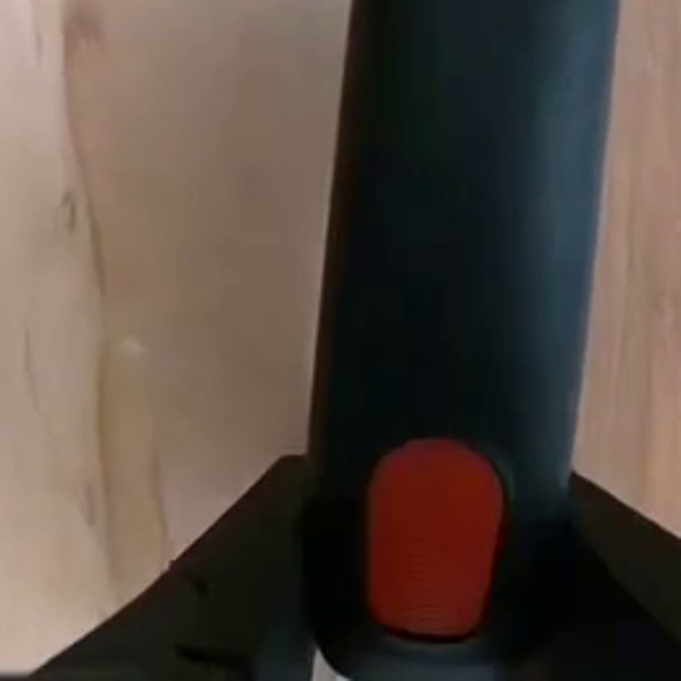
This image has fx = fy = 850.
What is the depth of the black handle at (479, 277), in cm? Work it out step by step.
Physical size: about 2.3 cm
Opposite edges: (328, 264), (589, 287)
Size in the image = sqrt((589 - 328)^2 + (287 - 264)^2) = 262 px
Distance from the camera = focal length * physical size / size in the image = 850 * 2.3 / 262 = 7.5 cm
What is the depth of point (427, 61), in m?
0.07
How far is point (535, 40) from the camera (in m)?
0.07
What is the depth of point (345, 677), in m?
0.08
